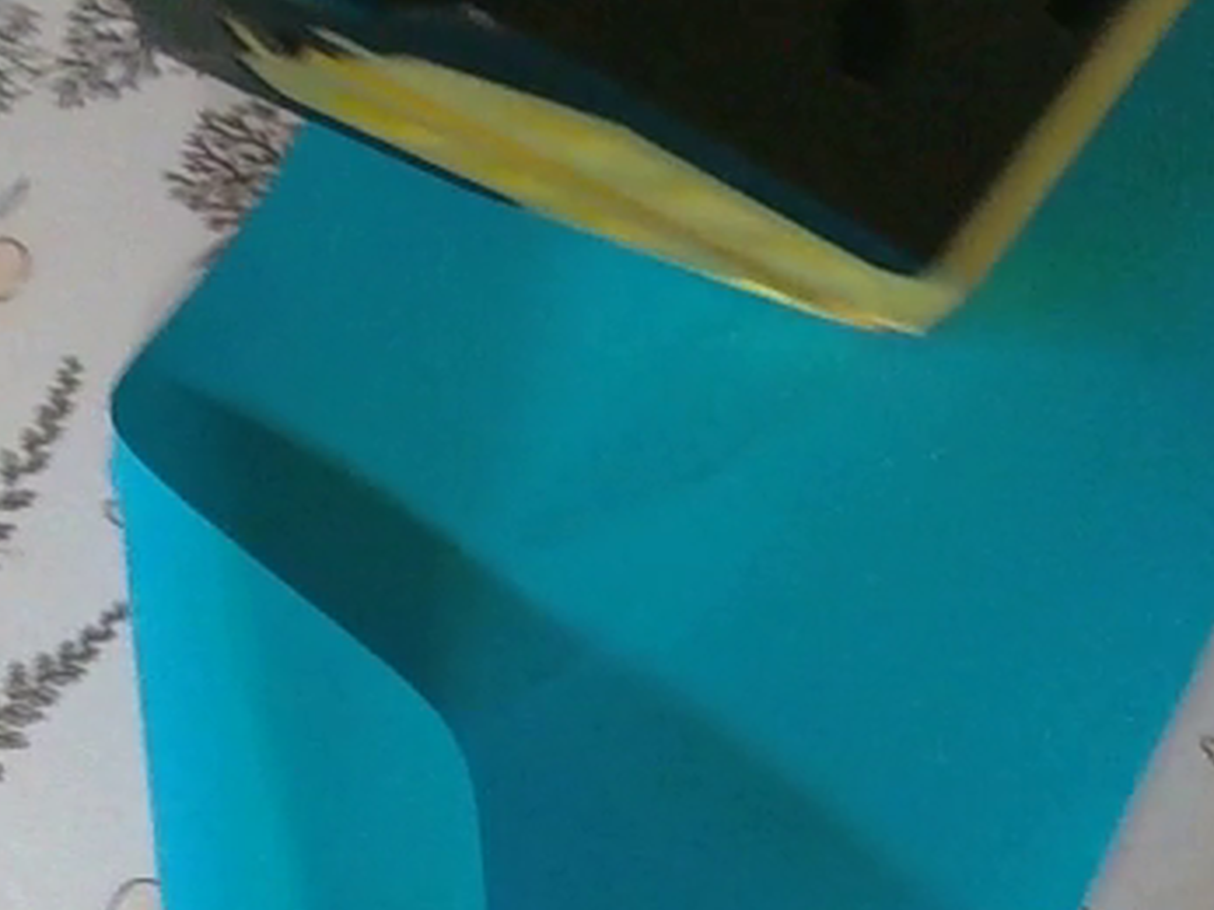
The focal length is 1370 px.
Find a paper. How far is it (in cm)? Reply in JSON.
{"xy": [799, 628], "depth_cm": 11.6}
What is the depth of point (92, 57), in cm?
15.3
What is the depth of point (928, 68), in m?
0.07
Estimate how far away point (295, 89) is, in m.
0.10
